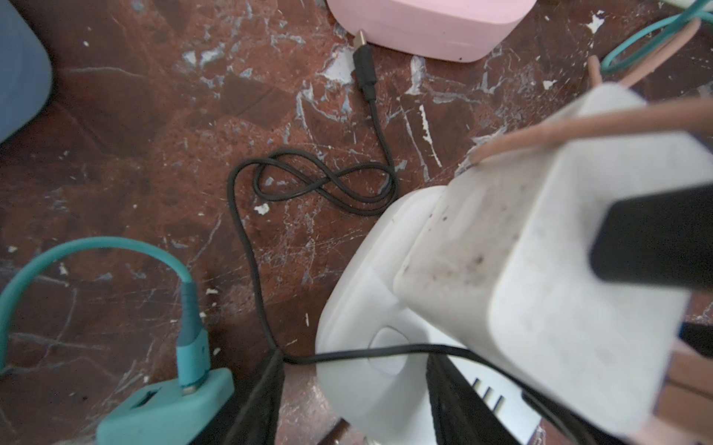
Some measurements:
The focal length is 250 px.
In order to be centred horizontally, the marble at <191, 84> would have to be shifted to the right.
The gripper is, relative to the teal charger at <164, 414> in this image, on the right.
